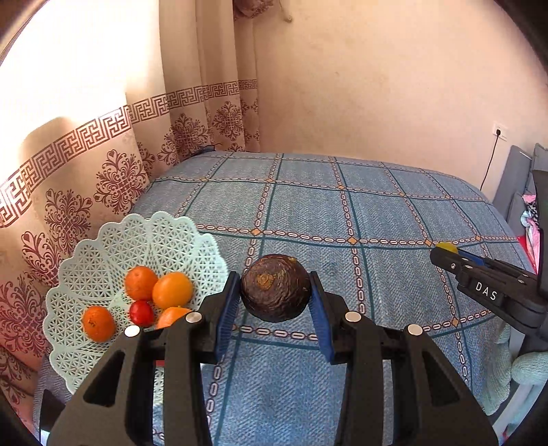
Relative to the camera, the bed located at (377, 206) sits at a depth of 31.1 cm.
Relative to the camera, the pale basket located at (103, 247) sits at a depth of 19.8 cm.
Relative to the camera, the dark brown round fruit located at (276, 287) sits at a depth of 10.4 cm.
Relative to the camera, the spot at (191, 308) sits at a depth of 18.5 cm.
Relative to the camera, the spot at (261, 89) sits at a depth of 89.3 cm.
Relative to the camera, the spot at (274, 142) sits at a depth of 106.3 cm.
